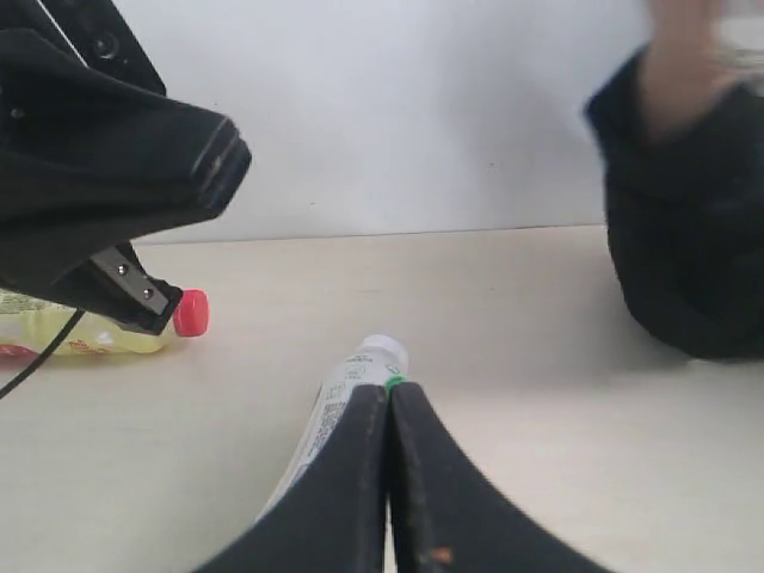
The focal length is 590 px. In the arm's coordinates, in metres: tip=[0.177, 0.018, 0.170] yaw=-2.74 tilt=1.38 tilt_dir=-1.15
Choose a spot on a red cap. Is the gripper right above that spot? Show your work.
Red cap: pixel (192, 313)
Spot straight below the gripper: below the image
Offset right in the image ~ -0.169 m
Offset up in the image ~ 0.316 m
Image right, in the arm's axes = (cos(yaw), sin(yaw)) = (cos(-2.74), sin(-2.74)) = (-0.920, -0.391)
Image up, in the arm's axes = (-sin(yaw), cos(yaw)) = (0.391, -0.920)
Move = offset right * image right + offset up * image up = -0.169 * (-0.920, -0.391) + 0.316 * (0.391, -0.920) = (0.279, -0.225) m
New position = tip + move = (0.177, 0.018) + (0.279, -0.225) = (0.456, -0.207) m
Distance to move = sqrt(0.279**2 + (-0.225)**2) = 0.358 m
Lined up (within 0.02 m)? 0.358 >= 0.02, so no
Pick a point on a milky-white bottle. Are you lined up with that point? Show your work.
Milky-white bottle: pixel (334, 400)
Spot straight below the gripper: below the image
Offset right in the image ~ -0.037 m
Offset up in the image ~ 0.170 m
Image right, in the arm's axes = (cos(yaw), sin(yaw)) = (cos(-2.74), sin(-2.74)) = (-0.920, -0.391)
Image up, in the arm's axes = (-sin(yaw), cos(yaw)) = (0.391, -0.920)
Move = offset right * image right + offset up * image up = -0.037 * (-0.920, -0.391) + 0.170 * (0.391, -0.920) = (0.101, -0.142) m
New position = tip + move = (0.177, 0.018) + (0.101, -0.142) = (0.278, -0.124) m
Distance to move = sqrt(0.101**2 + (-0.142)**2) = 0.174 m
Lined up (within 0.02 m)? 0.174 >= 0.02, so no
